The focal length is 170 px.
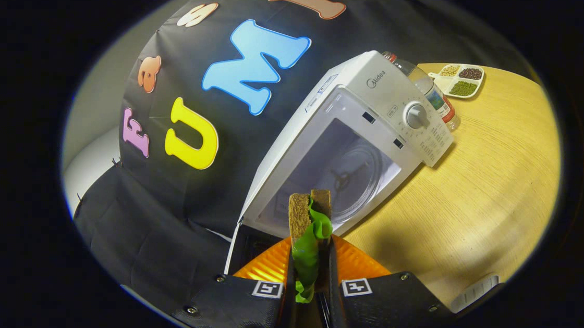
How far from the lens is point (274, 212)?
10.95 inches

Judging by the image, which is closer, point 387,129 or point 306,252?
point 306,252

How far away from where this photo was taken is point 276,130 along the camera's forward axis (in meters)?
0.58

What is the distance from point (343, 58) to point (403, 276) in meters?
0.60

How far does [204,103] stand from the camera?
0.55 meters

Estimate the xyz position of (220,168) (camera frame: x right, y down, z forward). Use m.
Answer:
(-0.303, 0.019, 0.676)

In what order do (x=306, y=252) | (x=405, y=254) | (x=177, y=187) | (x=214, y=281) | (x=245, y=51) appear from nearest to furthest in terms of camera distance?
1. (x=214, y=281)
2. (x=306, y=252)
3. (x=405, y=254)
4. (x=245, y=51)
5. (x=177, y=187)

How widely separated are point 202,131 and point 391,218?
0.69 metres

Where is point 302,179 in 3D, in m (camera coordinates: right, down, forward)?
(0.016, 0.027, 0.261)

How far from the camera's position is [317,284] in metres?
0.09

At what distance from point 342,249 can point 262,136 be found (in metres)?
0.55

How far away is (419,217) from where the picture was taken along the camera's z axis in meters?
0.22

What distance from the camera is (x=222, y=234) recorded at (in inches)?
34.42

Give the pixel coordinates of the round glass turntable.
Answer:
[354,179]

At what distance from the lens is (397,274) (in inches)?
2.18

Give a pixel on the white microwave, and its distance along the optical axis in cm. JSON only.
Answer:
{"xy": [370, 111], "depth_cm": 18.5}

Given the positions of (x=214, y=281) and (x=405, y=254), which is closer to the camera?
(x=214, y=281)

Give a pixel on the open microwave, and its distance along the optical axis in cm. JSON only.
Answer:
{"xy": [360, 142], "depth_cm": 24.0}

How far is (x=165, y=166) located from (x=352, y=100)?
35.68 inches

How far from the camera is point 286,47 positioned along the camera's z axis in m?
0.42
